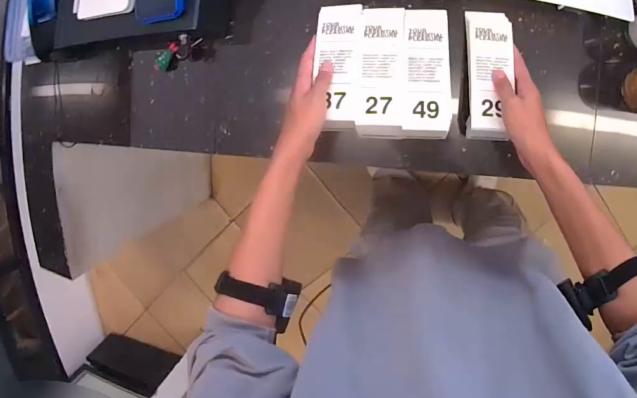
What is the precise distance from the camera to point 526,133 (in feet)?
1.333

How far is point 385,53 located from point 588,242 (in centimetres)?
34.9

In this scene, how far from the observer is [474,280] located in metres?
0.403

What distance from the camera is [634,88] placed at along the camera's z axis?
0.430m

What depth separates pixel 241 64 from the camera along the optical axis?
595 millimetres

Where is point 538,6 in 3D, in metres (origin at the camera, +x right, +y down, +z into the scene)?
(0.316, -0.288, 0.460)

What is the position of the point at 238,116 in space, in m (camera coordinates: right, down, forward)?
(-0.131, -0.129, 0.612)

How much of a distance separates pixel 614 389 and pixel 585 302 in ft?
0.655

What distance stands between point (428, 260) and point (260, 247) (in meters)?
0.211

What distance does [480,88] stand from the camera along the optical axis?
46.3cm

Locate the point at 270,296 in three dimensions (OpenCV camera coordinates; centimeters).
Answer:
(-5.6, 10.8, 42.6)

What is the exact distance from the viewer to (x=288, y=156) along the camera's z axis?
47.0 centimetres

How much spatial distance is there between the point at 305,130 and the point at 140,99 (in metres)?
0.367

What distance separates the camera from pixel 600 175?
0.515m

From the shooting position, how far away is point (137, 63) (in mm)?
633

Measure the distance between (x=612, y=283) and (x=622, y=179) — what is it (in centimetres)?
28.2

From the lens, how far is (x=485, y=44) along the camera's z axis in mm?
461

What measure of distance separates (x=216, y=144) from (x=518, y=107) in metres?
0.464
